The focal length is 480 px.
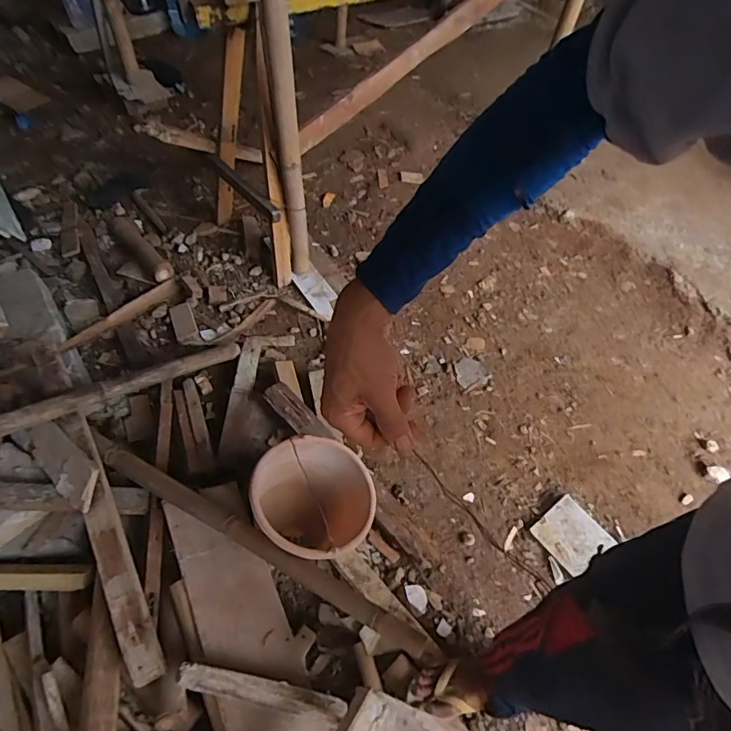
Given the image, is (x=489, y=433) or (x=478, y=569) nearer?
(x=478, y=569)

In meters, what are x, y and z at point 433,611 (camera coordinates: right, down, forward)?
(0.156, 0.569, 1.117)

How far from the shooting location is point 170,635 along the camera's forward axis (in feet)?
3.13

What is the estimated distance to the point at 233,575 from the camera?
40.41 inches

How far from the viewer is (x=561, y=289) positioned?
1.71 metres

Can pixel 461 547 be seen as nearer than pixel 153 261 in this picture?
Yes

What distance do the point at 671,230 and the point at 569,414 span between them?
0.95 meters

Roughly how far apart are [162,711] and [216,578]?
9.20 inches

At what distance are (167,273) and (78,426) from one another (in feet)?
2.36

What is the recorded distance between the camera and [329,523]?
45.31 inches

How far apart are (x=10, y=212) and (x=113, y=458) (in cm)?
135.5

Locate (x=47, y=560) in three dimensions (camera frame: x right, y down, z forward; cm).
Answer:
(-74.6, 45.9, 113.5)

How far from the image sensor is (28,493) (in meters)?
1.04

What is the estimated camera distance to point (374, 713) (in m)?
0.80

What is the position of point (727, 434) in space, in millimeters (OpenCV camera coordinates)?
(1061, 203, 1417)

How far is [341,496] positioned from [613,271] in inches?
50.52

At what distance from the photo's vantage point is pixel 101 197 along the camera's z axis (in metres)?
2.06

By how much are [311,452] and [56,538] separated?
1.960 ft

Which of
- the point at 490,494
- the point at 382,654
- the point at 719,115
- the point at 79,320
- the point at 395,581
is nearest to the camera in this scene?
the point at 719,115

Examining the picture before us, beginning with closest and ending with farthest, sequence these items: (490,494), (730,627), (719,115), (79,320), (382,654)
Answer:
(719,115) → (730,627) → (382,654) → (490,494) → (79,320)

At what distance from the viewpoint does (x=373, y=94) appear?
1462mm

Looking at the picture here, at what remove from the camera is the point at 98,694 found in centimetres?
86.1

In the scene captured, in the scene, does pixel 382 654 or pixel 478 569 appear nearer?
pixel 382 654
